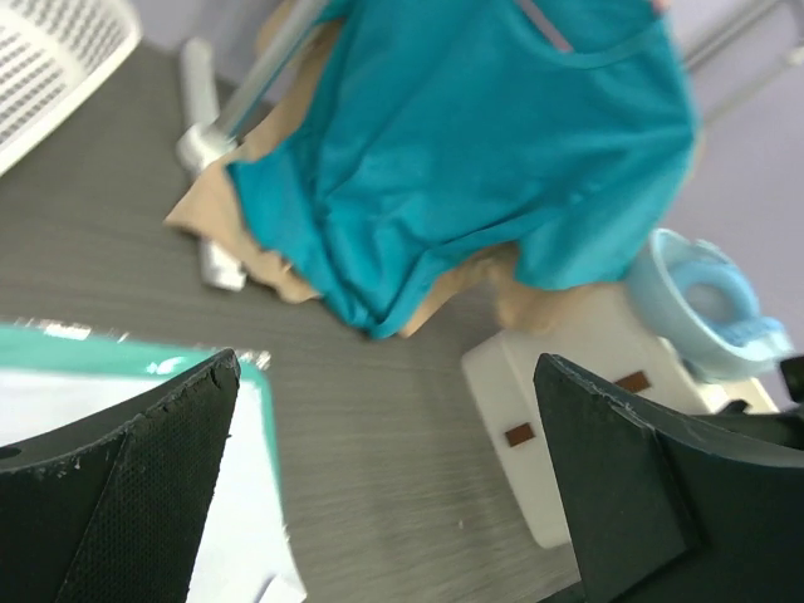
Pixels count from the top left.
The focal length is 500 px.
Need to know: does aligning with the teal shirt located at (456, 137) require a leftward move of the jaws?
No
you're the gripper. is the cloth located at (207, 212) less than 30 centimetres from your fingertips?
No
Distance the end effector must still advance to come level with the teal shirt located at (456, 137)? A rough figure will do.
40 centimetres
